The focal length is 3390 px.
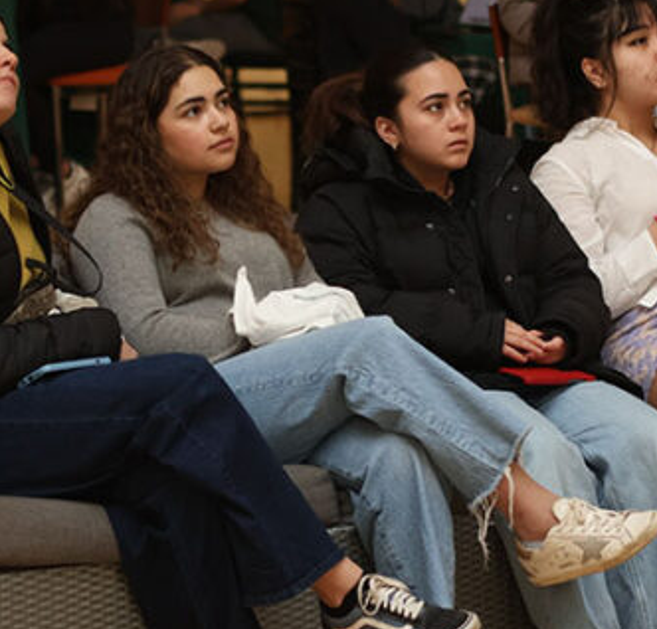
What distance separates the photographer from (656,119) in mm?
6272

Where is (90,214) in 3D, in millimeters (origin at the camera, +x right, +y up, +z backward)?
(-381, 159, -5396)

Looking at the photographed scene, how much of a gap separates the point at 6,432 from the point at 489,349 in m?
1.07

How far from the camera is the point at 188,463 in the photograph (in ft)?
15.1

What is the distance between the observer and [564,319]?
560 cm

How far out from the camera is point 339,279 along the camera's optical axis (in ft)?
18.4

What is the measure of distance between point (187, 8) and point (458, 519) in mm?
9379

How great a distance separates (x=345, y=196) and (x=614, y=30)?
0.75m

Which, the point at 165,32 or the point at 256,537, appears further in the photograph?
the point at 165,32

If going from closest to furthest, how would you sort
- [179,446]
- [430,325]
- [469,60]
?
1. [179,446]
2. [430,325]
3. [469,60]

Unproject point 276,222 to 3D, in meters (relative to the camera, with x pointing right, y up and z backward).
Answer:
(-0.09, 0.15, -5.59)

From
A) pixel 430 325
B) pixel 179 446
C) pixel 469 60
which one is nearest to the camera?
pixel 179 446

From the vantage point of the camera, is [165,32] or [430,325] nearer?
[430,325]

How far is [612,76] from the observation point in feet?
20.3

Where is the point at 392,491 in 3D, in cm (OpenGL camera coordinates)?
(9, -25, -487)

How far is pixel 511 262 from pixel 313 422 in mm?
848

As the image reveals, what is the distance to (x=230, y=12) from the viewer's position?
47.3 feet

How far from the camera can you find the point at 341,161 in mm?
5759

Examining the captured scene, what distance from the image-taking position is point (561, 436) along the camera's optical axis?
17.0 ft

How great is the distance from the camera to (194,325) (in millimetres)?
5267

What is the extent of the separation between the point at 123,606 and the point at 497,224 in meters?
1.28

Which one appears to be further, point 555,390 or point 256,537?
point 555,390

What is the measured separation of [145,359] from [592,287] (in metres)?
1.21
